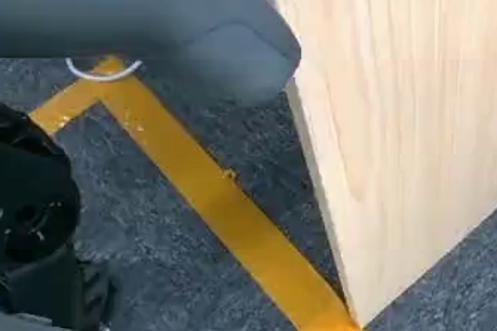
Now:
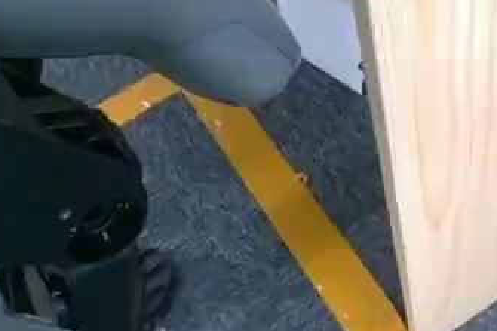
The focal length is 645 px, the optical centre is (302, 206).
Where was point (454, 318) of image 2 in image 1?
[390, 290]
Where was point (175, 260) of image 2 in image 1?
[111, 269]
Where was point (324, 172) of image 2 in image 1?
[250, 167]
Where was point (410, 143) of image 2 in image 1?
[325, 117]
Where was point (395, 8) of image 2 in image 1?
out of view
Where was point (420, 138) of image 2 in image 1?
[335, 112]
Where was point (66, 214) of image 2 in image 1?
out of view
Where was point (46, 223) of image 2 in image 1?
out of view
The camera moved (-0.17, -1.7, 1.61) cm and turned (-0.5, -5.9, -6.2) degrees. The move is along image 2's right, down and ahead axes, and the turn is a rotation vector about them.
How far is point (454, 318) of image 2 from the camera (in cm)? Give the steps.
Match in image 1: (390, 290)
Lens distortion: small
With the camera's turn undone = (390, 290) rotated by (0.5, 5.9, 6.2) degrees = (449, 299)
Disparity in y = 299 - 318 = -19 px
Pixels from centre = 299 - 206 = 93 px
Depth = (focal length * move down - pixels from centre * move ahead) / disparity = (645 * (-1.7) - 93 * 1.61) / (-19) = (-1096.5 - 149.73) / (-19) = -1246.23 / (-19) = 65.6 cm
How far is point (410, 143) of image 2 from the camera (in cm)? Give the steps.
Match in image 1: (325, 117)
Lens distortion: small
With the camera's turn undone = (325, 117) rotated by (0.5, 5.9, 6.2) degrees = (402, 117)
Disparity in y = 117 - 143 = -26 px
Pixels from centre = 117 - 206 = -89 px
Depth = (focal length * move down - pixels from centre * move ahead) / disparity = (645 * (-1.7) - (-89) * 1.61) / (-26) = (-1096.5 - (-143.29)) / (-26) = -953.21 / (-26) = 36.7 cm
